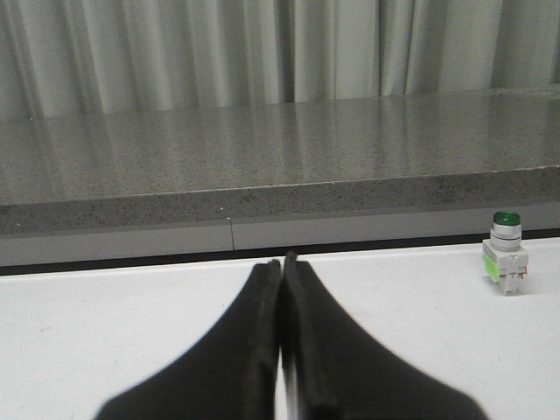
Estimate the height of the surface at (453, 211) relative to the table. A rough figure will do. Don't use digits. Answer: four centimetres
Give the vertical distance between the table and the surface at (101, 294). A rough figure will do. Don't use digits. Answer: zero centimetres
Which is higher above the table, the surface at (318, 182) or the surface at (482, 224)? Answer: the surface at (318, 182)
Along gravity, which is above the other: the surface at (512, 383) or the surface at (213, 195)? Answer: the surface at (213, 195)
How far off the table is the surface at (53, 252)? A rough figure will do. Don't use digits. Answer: three centimetres
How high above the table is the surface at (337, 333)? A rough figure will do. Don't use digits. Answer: twenty-one centimetres
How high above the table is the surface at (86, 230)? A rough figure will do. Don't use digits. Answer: five centimetres
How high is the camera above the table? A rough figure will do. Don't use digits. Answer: twenty-seven centimetres
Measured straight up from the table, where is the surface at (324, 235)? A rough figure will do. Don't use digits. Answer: two centimetres
